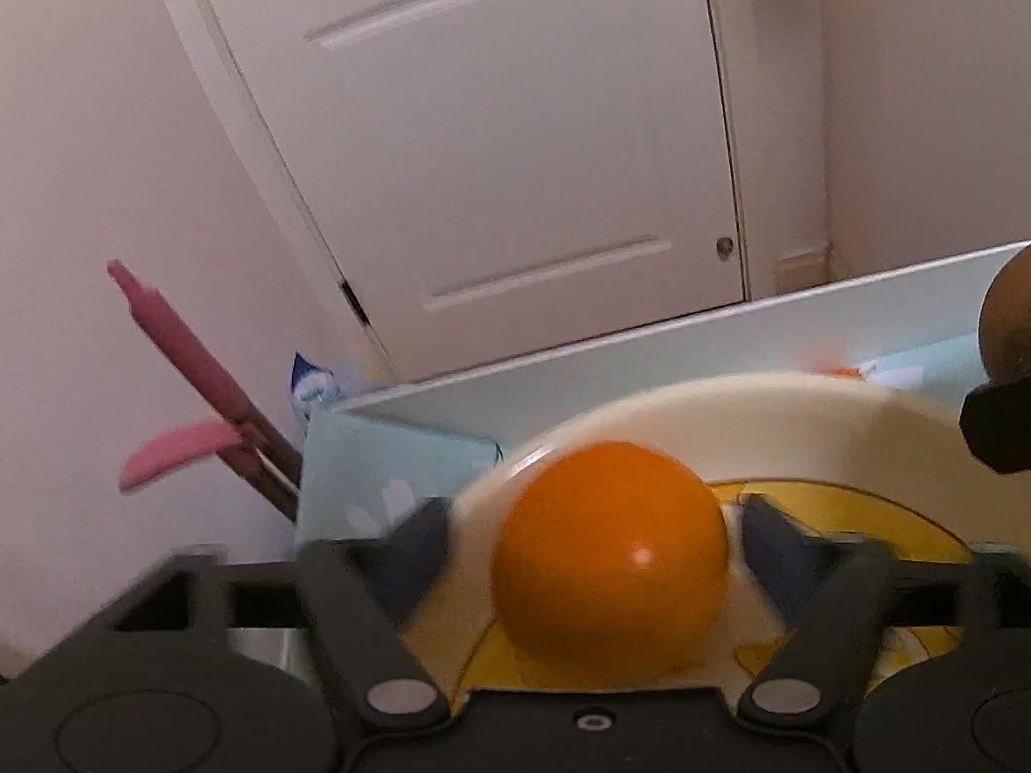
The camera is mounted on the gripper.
Does the large orange fit in 8 centimeters of space side to side? Yes
